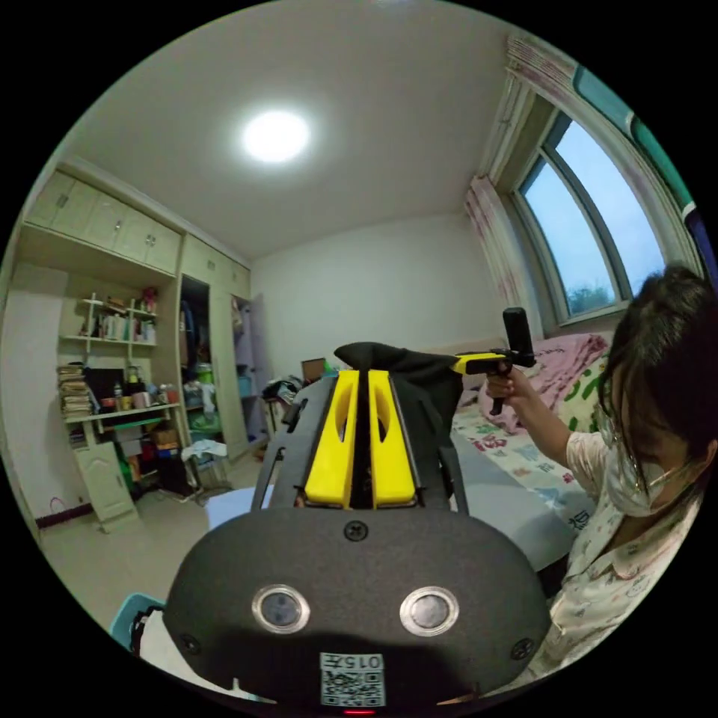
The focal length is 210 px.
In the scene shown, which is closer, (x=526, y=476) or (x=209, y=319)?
(x=526, y=476)

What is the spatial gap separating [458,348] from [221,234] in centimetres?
350.3

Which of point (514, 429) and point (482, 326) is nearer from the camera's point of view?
point (514, 429)

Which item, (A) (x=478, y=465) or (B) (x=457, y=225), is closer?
(A) (x=478, y=465)

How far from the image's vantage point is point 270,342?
293.7 cm

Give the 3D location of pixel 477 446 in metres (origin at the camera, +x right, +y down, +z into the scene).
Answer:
(0.622, 0.424, 0.983)

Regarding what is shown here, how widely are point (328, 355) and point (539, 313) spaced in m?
2.57

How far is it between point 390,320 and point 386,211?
5.149 ft

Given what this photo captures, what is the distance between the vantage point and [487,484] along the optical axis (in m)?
0.61

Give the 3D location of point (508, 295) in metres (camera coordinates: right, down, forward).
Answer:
(1.665, -0.814, 1.968)

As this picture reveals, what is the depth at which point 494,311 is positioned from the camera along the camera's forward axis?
249.4 cm

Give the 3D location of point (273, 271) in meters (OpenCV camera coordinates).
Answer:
(-1.377, -1.493, 2.930)

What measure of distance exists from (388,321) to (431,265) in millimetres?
1013

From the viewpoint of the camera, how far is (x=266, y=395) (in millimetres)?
2366

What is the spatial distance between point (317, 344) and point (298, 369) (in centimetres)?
44.6

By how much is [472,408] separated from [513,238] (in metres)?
1.86

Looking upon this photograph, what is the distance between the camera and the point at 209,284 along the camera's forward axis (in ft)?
6.92

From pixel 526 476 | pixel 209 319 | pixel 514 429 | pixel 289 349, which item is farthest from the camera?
pixel 289 349

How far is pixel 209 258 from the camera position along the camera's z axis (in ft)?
6.87

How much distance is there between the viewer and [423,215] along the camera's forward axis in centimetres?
258.2

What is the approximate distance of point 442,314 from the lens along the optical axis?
2600 millimetres

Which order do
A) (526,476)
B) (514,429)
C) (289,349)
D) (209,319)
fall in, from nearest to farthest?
(526,476), (514,429), (209,319), (289,349)

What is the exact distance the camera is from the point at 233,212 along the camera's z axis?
5.940 feet
